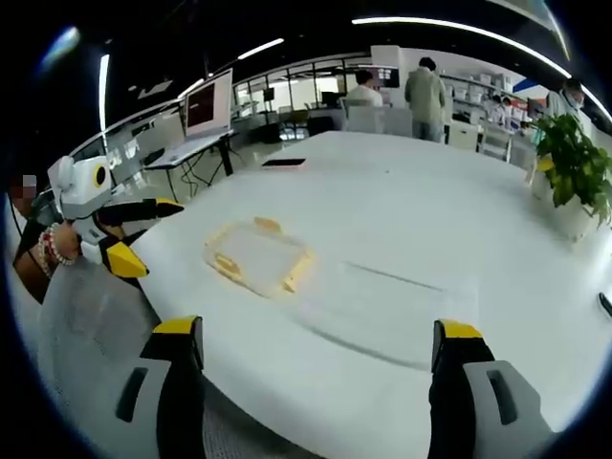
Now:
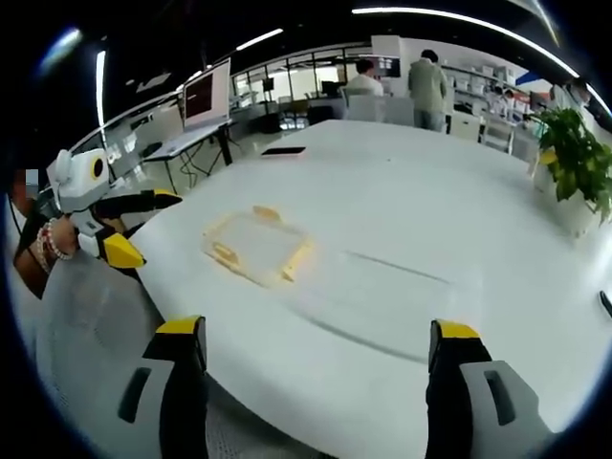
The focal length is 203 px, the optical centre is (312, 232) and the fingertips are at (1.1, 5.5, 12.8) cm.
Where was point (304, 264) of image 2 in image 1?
[304, 274]
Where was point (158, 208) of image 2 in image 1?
[159, 217]
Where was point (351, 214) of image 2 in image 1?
[350, 226]
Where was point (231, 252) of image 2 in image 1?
[233, 263]
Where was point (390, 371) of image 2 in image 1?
[392, 378]
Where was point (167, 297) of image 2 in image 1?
[168, 306]
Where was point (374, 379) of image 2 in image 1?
[376, 386]
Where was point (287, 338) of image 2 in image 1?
[288, 347]
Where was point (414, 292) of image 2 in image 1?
[414, 301]
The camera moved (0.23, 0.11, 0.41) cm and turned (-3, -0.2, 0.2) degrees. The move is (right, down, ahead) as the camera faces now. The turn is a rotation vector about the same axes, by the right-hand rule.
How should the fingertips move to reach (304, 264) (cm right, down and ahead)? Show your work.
In image 1: (304, 274)
Lens distortion: small
Without the rotation = (304, 274) rotated by (3, 0.2, -0.2) degrees = (305, 263)
Shift in x = 305 - 304 = 1 px, too small to triangulate
Estimated depth ≈ 26.9 cm
Right of the camera = (x - centre x) × depth / focal length = (304 - 312) × 26.9 / 203 = -1.1 cm
Down from the camera = (y - centre y) × depth / focal length = (264 - 232) × 26.9 / 203 = 4.2 cm
Offset = (right, down, depth) - fingertips = (-1.1, 4.2, 26.9) - (1.1, 5.5, 12.8) = (-2.2, -1.3, 14.1) cm
Would the fingertips close on that exact spot? no
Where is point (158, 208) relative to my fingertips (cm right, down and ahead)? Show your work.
In image 1: (159, 217)
Lens distortion: too large to triangulate
Estimated depth ≈ 22.9 cm
Right of the camera ≈ -22.1 cm
Down from the camera ≈ -3.4 cm
Offset = (right, down, depth) - fingertips = (-22.1, -3.4, 22.9) - (1.1, 5.5, 12.8) = (-23.2, -8.9, 10.1) cm
Would the fingertips close on that exact spot? no
